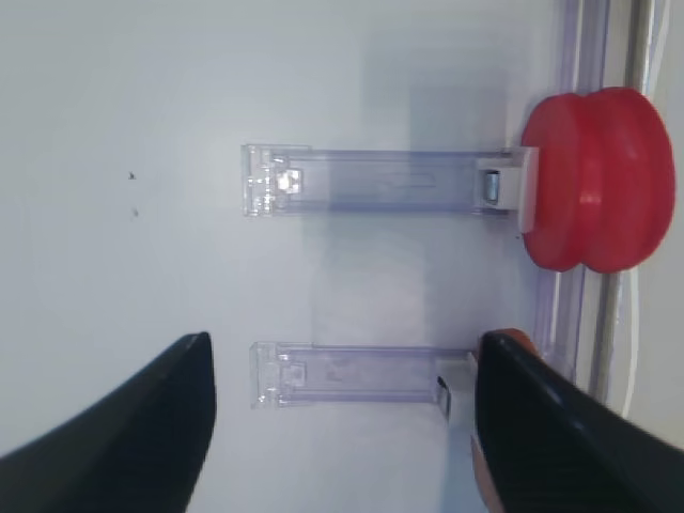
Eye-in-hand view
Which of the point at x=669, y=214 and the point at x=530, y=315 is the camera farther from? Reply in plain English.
the point at x=530, y=315
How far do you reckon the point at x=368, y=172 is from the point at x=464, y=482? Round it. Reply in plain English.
Roughly 8 inches in a straight line.
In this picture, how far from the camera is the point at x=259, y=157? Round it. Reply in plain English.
Looks like 11 inches.
